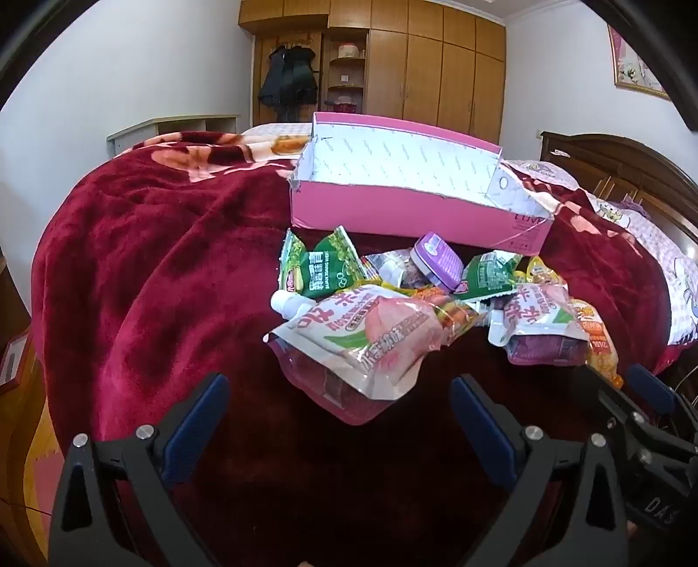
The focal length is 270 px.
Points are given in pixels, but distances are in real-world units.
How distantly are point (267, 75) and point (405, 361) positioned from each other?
3709 mm

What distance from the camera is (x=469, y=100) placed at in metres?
2.087

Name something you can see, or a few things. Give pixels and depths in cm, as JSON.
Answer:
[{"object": "pink peach pouch", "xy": [361, 344], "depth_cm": 10.8}, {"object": "open pink box", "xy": [410, 214], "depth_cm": 21.9}, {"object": "purple tub", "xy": [438, 259], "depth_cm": 19.1}, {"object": "dark red blanket", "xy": [152, 261], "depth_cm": 19.2}]

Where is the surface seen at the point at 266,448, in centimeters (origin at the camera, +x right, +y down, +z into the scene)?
(-3.3, 6.9, 10.7)

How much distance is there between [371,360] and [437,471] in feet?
0.215

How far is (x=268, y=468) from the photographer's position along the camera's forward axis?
0.328 ft

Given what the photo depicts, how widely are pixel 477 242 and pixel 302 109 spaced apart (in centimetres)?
342.0

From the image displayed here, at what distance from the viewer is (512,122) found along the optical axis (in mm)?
1966

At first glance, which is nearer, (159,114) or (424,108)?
(159,114)

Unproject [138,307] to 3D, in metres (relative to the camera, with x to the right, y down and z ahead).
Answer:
(-0.142, 0.007, 0.152)

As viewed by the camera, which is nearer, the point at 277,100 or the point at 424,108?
the point at 424,108

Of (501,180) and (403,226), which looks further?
(501,180)

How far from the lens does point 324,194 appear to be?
0.695 ft

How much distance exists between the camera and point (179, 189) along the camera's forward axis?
0.280 m

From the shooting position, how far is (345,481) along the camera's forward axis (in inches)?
3.84

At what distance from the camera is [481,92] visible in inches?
78.45

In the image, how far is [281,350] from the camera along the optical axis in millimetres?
121

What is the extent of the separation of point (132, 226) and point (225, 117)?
6.618ft
